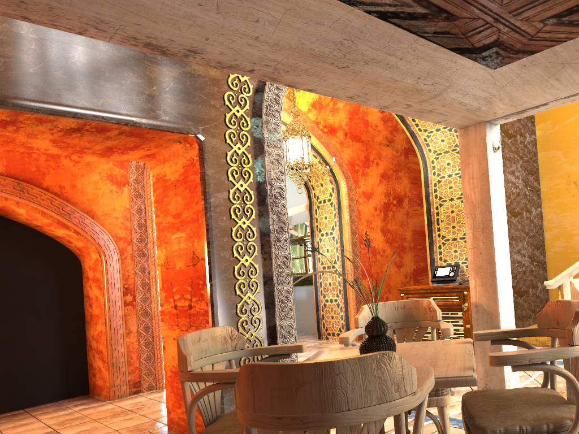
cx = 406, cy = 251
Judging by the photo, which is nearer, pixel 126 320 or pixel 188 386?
pixel 188 386

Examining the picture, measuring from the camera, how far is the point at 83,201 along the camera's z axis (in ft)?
20.5

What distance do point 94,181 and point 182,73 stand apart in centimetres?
322

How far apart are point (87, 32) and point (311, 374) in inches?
63.0

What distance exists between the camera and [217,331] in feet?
9.67

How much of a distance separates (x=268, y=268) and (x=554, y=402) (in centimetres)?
301

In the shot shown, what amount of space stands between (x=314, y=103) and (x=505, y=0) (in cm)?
746

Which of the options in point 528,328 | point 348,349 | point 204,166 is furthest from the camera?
point 204,166

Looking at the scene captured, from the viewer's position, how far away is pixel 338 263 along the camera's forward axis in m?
9.70

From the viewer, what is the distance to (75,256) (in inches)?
269

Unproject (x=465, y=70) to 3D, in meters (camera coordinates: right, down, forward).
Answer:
(0.33, -1.05, 2.80)

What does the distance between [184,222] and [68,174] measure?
2945mm

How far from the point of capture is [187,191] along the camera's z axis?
4380mm

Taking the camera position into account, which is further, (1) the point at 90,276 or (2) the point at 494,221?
(1) the point at 90,276

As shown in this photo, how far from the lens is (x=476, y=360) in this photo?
3743 mm

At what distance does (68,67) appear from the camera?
348cm

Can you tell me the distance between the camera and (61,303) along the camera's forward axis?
6678 mm

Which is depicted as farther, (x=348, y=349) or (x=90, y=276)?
(x=90, y=276)

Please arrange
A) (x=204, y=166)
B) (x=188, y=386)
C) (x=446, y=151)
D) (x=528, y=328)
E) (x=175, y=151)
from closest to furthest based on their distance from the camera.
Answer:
(x=188, y=386) < (x=528, y=328) < (x=204, y=166) < (x=175, y=151) < (x=446, y=151)

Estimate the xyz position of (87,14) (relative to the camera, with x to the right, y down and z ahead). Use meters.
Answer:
(-1.17, -0.86, 1.75)

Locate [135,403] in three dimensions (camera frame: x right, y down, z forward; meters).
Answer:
(-3.35, 1.91, 6.04)

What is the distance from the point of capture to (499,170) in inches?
147

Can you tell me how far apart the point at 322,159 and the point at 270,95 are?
483 cm
